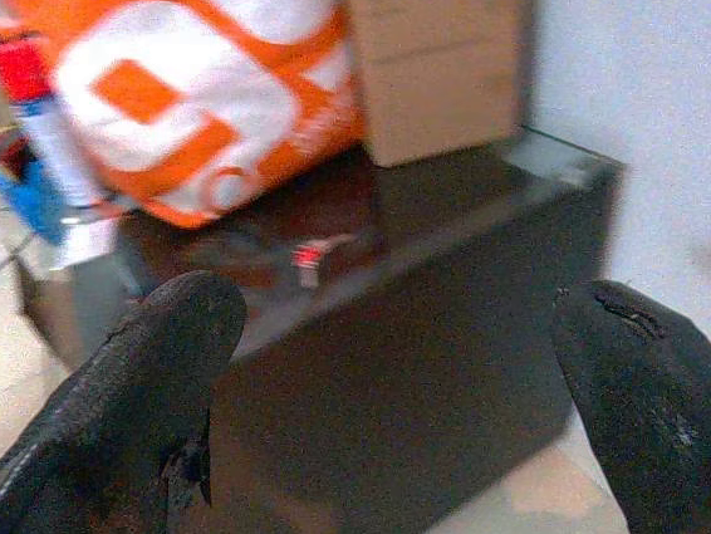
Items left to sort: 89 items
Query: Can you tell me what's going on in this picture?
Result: Two black gripper fingers reach toward a dark, box-like piece of furniture beside a pale wall, with an orange and white bag, a brown box and a small item with a red part on top.
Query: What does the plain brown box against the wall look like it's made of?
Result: It looks like it's made of cardboard.
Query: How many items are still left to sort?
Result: 89 items
Query: I need the actual distance from the spot seen at 309,254 to point 259,101, not the on-screen one. Answer in inches. Tell me briefly.
Result: Roughly 6.6 inches in a straight line.
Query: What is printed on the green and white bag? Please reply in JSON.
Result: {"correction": "the bag is orange and white, not green and white", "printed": "large bold white and orange shapes, with some small blurry lettering"}
Query: Can you tell how far the spot seen at 309,254 is from the camera in inches? Tell me briefly.
Result: Depth: 19.5 inches.
